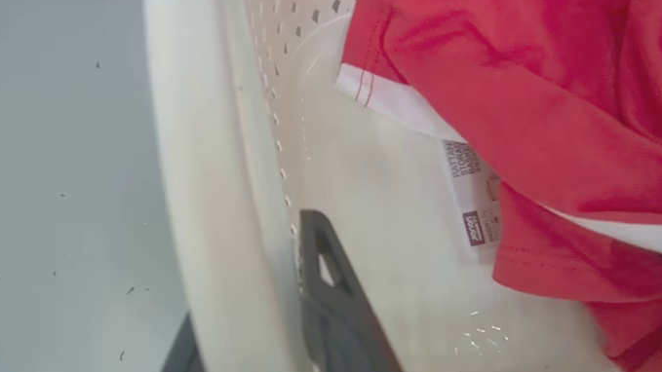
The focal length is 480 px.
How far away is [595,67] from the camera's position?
0.196m

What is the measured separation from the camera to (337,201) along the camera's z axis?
219mm

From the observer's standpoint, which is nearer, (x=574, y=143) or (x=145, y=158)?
(x=574, y=143)

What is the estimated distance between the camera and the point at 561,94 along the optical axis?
179 mm

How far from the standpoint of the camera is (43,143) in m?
0.222

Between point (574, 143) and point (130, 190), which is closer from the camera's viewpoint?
point (574, 143)

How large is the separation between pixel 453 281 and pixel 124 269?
152mm

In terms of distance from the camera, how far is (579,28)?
0.645 feet

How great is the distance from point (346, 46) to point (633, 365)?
0.177 m

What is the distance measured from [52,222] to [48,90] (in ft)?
0.217

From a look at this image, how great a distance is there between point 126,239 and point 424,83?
15.4 cm

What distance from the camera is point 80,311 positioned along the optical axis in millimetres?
219

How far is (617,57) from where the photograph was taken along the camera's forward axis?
0.634ft

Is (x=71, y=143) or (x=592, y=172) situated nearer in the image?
(x=592, y=172)

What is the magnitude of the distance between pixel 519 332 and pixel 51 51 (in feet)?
0.848

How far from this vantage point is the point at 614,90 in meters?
0.193

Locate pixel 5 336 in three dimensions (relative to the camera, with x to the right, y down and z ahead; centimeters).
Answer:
(-15.3, 7.2, 21.5)

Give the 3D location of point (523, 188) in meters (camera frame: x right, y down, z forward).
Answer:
(0.069, 0.001, 0.180)

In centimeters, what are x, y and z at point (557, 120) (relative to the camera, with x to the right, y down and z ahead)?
(8.1, -2.4, 17.8)

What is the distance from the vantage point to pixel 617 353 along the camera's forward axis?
8.13 inches

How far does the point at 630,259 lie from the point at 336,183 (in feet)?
0.383
